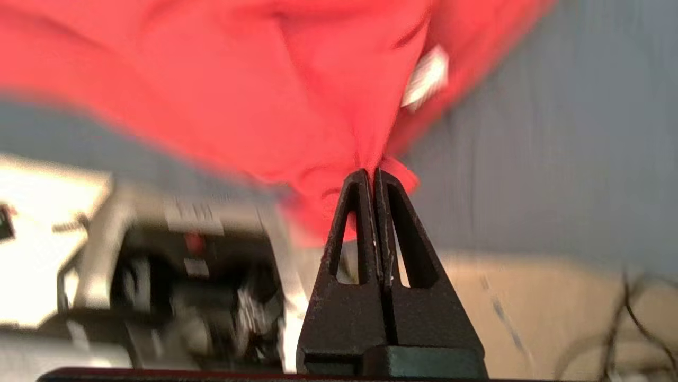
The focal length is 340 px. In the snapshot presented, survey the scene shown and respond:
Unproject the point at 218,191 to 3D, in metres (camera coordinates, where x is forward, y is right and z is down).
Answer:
(0.246, -0.087, 0.000)

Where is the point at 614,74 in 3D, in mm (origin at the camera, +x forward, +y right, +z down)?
(189, 154, -65)

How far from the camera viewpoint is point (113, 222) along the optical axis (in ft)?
0.92

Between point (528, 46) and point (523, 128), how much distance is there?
0.05m

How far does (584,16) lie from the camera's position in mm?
187

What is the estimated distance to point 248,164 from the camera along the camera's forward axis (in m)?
0.22

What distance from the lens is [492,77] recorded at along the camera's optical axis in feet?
0.64

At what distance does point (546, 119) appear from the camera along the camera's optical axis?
19.4 cm

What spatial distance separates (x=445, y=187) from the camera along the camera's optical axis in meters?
0.20

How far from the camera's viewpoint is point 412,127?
0.21 m

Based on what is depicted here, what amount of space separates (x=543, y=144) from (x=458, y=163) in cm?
4.9

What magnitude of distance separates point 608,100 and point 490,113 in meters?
0.07

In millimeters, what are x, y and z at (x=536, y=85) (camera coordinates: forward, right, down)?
(193, 112, -60)

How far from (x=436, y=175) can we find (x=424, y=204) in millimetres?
19

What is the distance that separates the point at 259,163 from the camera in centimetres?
21.6

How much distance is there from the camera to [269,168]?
21.4 centimetres

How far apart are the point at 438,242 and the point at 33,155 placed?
12.15 inches
